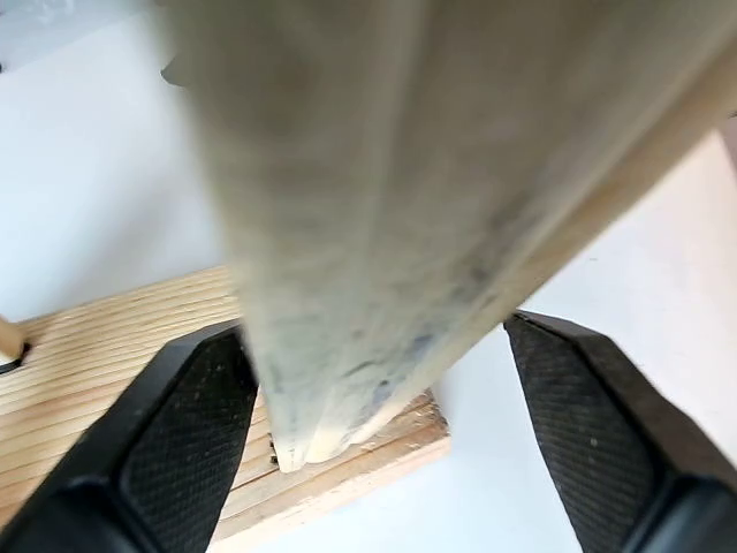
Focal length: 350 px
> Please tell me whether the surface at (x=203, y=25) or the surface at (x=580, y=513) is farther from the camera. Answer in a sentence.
The farther one is the surface at (x=580, y=513).
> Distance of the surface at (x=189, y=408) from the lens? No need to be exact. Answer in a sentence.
The camera is 6 cm from the surface at (x=189, y=408).
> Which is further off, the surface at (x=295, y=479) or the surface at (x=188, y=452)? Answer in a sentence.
I'd go with the surface at (x=295, y=479).
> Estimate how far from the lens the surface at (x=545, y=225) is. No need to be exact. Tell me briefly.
Close to 5 cm.
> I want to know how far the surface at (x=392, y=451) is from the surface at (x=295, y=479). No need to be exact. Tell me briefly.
Roughly 4 cm in a straight line.
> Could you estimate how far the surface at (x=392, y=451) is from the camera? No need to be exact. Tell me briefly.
About 14 cm from the camera.
